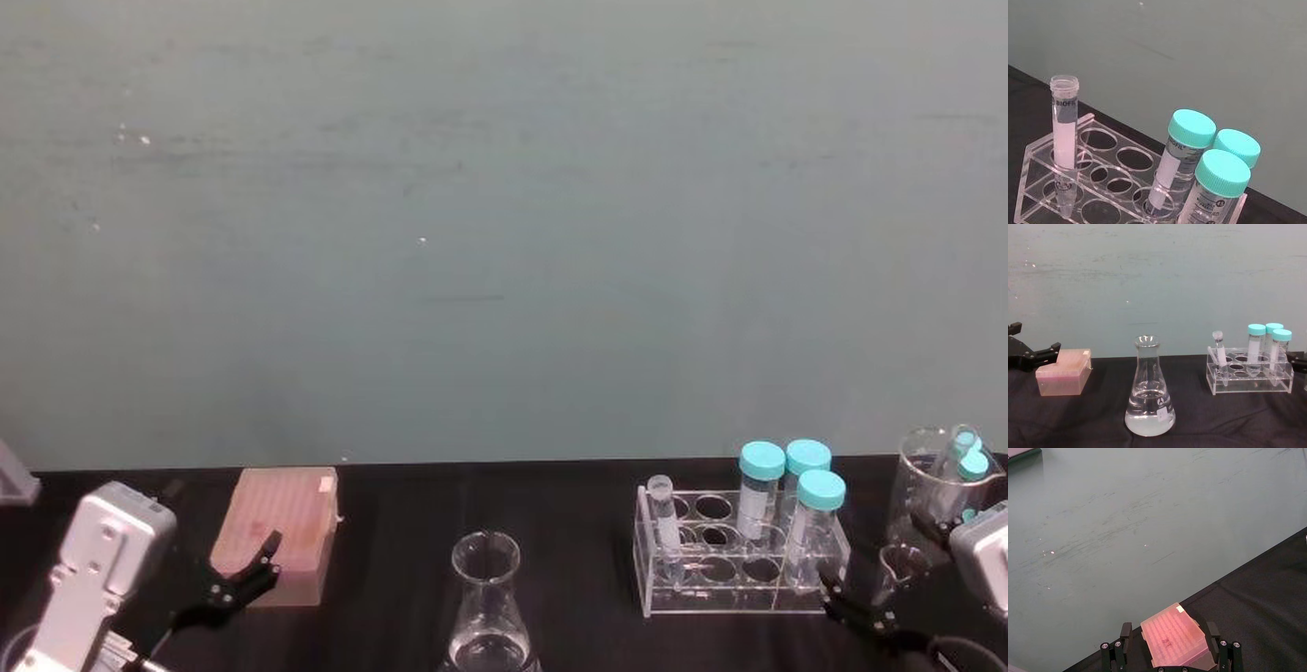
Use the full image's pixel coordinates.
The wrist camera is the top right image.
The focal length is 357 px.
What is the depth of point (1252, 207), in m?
0.39
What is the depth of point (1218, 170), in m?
0.22
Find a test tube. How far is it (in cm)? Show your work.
Position in the image: (1066, 133)
Endpoints: (1053, 146), (1076, 146)
Span in the image = 1076 - 1053 = 23 px
Physical span ~ 1.6 cm
Distance from the camera = focal length * physical span / span in the image = 357 * 1.6 / 23 = 24.8 cm
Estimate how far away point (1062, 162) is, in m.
0.26
